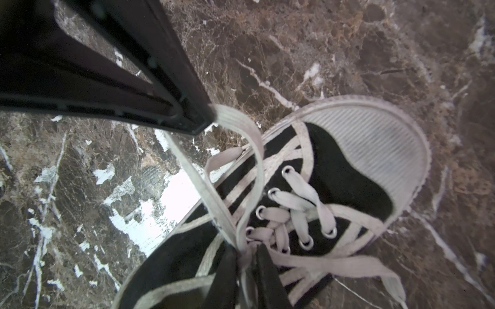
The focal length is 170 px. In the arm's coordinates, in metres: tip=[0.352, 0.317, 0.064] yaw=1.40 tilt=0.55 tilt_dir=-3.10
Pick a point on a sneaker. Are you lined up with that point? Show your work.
Sneaker: pixel (313, 200)
Spot straight below the gripper: (244, 254)
Offset right in the picture ≈ 0.040 m
Offset up in the picture ≈ 0.026 m
Picture right, in the arm's axes = (cos(yaw), sin(yaw)) = (cos(1.40), sin(1.40)) = (0.170, 0.985)
Picture up, in the arm's axes = (-sin(yaw), cos(yaw)) = (-0.985, 0.170)
Move = offset right × picture right + offset up × picture up = 0.040 × (0.170, 0.985) + 0.026 × (-0.985, 0.170) = (-0.019, 0.044) m
Goal = tip + move = (0.352, 0.317) + (-0.019, 0.044) = (0.333, 0.361) m
Length of the move = √((-0.019)² + 0.044²) = 0.048 m
Lined up (within 0.02 m)? 0.048 ≥ 0.02, so no
